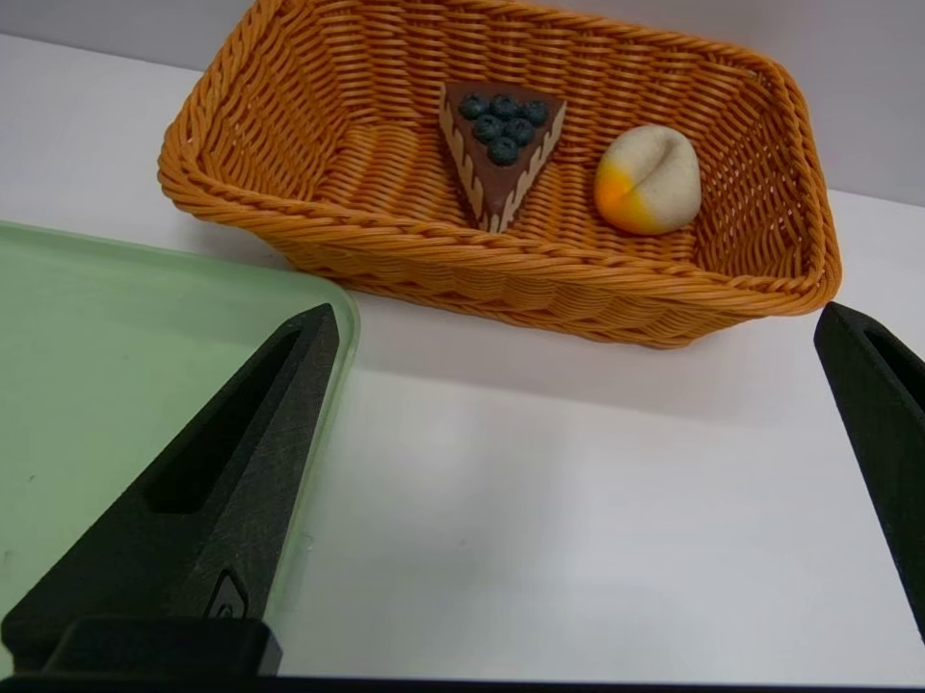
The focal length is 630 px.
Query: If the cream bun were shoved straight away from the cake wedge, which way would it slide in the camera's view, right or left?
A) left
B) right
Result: B
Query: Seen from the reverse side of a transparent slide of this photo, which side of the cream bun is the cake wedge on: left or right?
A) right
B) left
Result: A
